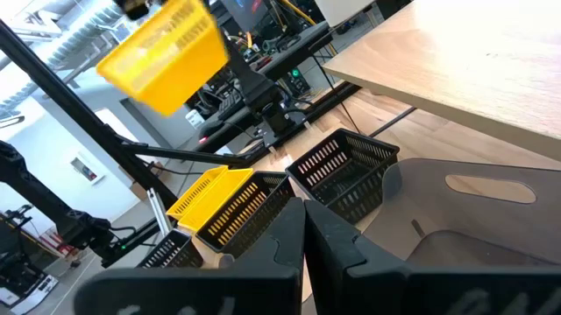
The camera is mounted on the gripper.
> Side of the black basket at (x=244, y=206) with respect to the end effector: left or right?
left
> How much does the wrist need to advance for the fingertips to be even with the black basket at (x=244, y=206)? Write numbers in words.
three hundred thirty-nine millimetres
